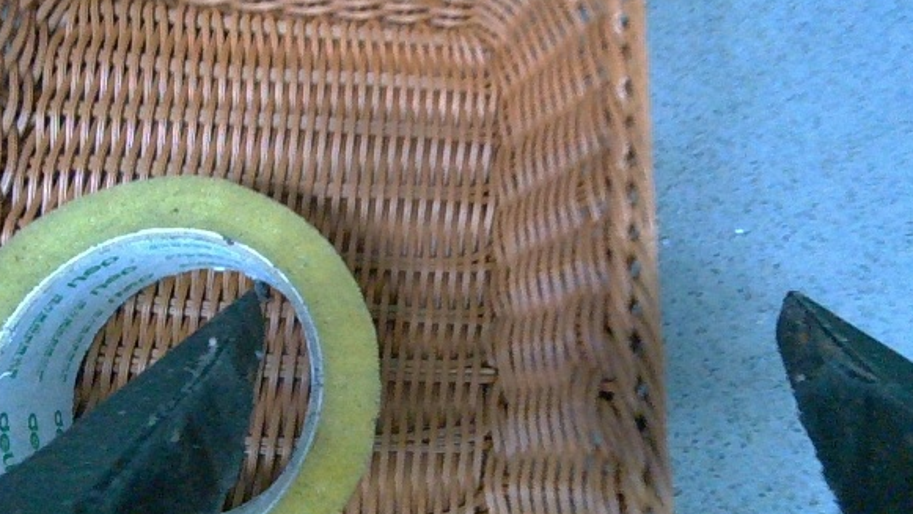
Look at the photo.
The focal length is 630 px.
alignment offset from the tool axis to the tape located at (32,310) = Left: 11.3 centimetres, down: 3.7 centimetres
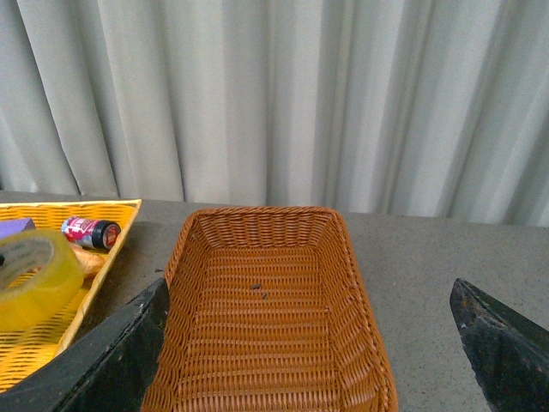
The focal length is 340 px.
alignment offset from the tool axis to the basket located at (271,330) = Left: 1.3 centimetres, down: 26.2 centimetres
